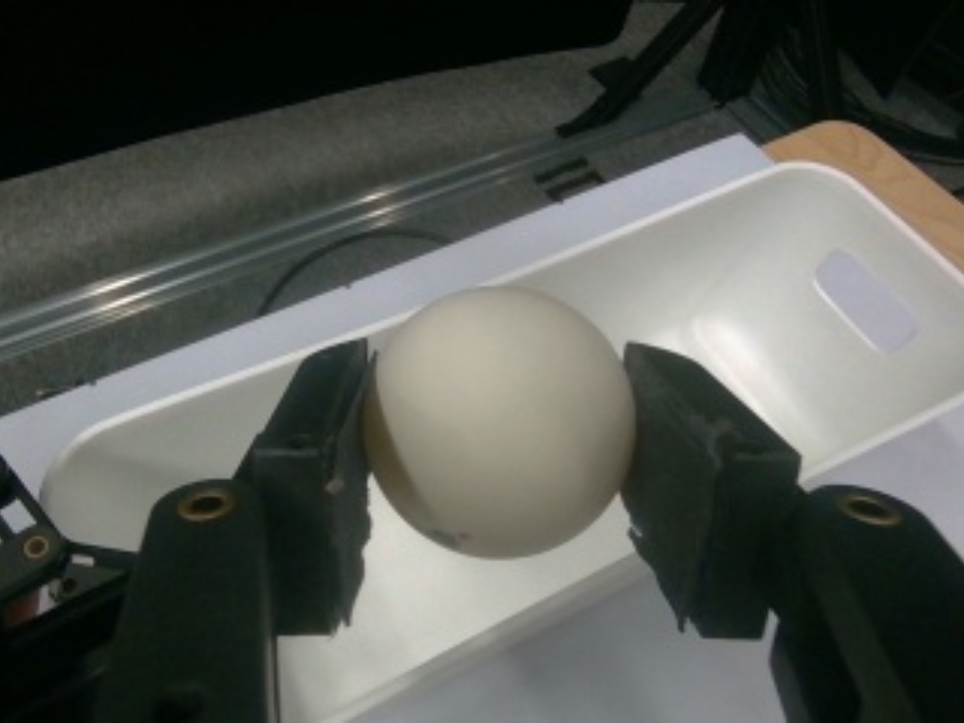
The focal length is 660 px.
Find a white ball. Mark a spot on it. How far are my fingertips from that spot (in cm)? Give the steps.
Where the fingertips would meet: at (481, 399), depth ≈ 11.2 cm
White ball: at (498, 402), depth ≈ 8.6 cm
Ahead = object depth − fingertip depth = 8.6 − 11.2 = -2.6 cm
Right of the fingertips ≈ 0.0 cm
Down from the fingertips ≈ -0.1 cm
Distance = √(ahead² + right² + down²) = √((-2.6)² + 0.0² + (-0.1)²) = 2.6 cm
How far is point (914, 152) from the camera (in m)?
1.253
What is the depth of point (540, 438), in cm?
8.4
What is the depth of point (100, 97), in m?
1.049
